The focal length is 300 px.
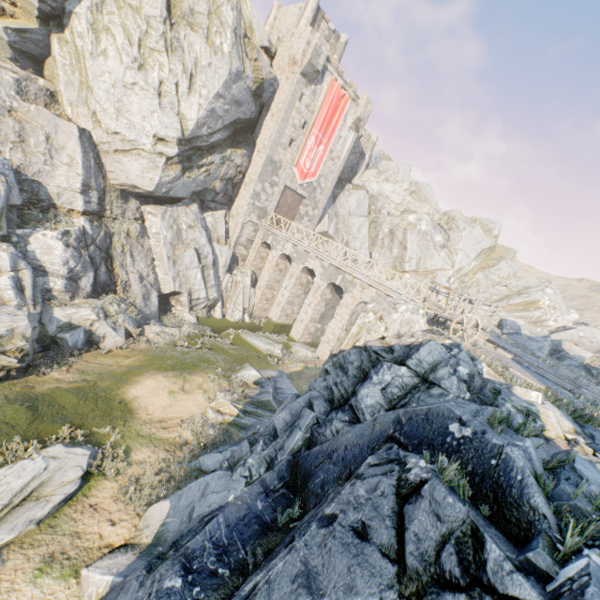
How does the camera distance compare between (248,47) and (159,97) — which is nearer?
(159,97)

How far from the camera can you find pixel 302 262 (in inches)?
960

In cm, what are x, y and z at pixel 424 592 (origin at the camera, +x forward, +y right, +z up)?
(228, 94, -222)

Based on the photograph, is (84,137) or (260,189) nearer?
(84,137)

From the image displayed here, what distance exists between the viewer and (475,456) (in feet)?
12.1

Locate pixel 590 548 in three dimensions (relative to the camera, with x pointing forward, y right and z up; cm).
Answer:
(244, 236, -202)

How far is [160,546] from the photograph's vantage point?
6992 mm

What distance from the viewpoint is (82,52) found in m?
17.1

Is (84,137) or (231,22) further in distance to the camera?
(231,22)

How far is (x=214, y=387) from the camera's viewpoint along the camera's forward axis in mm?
14133

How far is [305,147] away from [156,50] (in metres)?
12.8

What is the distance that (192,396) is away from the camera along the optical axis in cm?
1330

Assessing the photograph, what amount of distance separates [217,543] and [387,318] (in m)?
7.10

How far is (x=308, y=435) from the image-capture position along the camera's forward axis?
7.39 m

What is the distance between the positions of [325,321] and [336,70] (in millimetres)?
21326

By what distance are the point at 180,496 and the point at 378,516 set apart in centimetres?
720

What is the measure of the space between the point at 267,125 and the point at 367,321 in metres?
22.5

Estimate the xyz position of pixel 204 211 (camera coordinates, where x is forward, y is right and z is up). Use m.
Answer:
(25.45, -8.07, 7.52)

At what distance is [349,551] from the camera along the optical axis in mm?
2770

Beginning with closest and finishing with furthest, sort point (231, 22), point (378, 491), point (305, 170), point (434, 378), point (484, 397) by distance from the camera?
point (378, 491) → point (484, 397) → point (434, 378) → point (231, 22) → point (305, 170)

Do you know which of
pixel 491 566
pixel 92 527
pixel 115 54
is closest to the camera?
pixel 491 566

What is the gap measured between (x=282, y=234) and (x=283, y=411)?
65.4ft
